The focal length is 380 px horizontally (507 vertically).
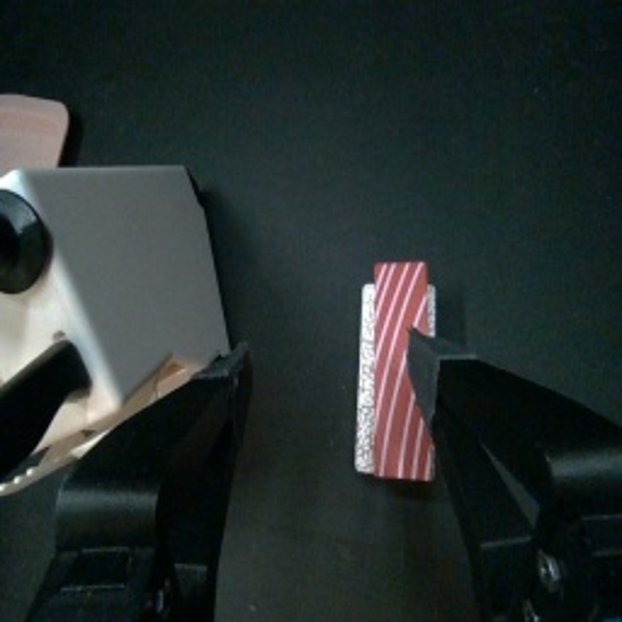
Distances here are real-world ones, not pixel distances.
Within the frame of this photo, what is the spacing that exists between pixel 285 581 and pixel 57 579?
0.470 ft

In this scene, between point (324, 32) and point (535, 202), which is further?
point (324, 32)

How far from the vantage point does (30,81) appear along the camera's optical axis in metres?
0.308

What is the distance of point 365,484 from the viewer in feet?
0.618

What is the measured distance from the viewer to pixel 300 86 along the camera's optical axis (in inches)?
9.60

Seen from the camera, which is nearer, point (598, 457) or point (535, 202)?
point (598, 457)

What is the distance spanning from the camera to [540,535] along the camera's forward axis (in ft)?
0.249

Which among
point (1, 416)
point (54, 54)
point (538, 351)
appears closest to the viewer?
point (1, 416)

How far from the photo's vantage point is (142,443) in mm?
82

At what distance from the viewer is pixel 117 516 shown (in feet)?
0.228

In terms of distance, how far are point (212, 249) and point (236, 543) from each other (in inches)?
5.04

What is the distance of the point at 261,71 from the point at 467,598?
0.254m

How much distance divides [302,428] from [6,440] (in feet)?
0.442

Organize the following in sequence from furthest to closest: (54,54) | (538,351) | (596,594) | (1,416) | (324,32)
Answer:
1. (54,54)
2. (324,32)
3. (538,351)
4. (1,416)
5. (596,594)

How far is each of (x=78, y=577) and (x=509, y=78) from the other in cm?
24.3

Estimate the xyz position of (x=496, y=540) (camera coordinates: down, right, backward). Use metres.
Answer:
(0.046, 0.049, -0.101)

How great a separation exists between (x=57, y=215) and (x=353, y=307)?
5.43 inches

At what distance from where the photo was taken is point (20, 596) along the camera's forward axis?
8.71 inches

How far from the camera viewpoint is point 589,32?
20.1cm

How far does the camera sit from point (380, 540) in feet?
0.597

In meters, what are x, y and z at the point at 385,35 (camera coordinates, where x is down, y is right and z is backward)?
(-0.127, 0.045, -0.235)

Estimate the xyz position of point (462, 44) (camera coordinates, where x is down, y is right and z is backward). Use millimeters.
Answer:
(-115, 87, -220)

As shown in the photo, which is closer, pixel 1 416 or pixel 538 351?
pixel 1 416
